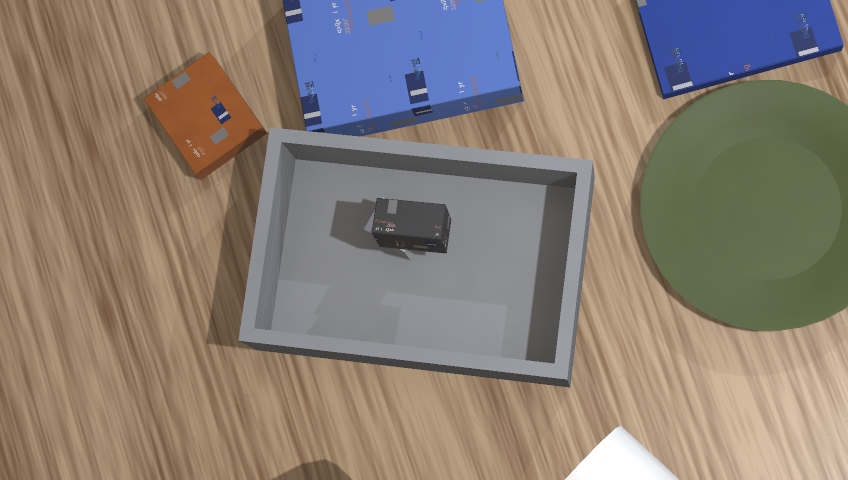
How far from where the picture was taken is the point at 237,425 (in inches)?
66.33

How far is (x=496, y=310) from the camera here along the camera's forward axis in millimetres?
1672

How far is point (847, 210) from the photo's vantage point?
164.8 centimetres

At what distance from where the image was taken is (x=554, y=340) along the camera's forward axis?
166.1 cm

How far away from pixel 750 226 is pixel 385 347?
14.12 inches

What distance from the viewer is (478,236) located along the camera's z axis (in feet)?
5.534

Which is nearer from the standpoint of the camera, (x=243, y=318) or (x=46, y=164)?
(x=243, y=318)

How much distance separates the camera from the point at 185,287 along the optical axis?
1.714 metres

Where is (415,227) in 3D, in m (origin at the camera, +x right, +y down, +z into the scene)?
(-0.008, -0.011, 1.594)

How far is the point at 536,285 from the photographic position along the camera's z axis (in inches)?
65.83

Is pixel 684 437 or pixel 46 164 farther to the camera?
pixel 46 164

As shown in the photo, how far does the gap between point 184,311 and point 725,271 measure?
0.513 m

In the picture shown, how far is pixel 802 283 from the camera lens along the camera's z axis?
5.378 ft

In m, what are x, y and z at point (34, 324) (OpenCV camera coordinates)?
(-0.376, 0.082, 1.726)

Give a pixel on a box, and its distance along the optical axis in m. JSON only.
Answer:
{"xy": [205, 116], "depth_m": 1.714}

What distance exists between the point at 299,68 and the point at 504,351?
32.8cm

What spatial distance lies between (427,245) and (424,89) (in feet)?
0.499
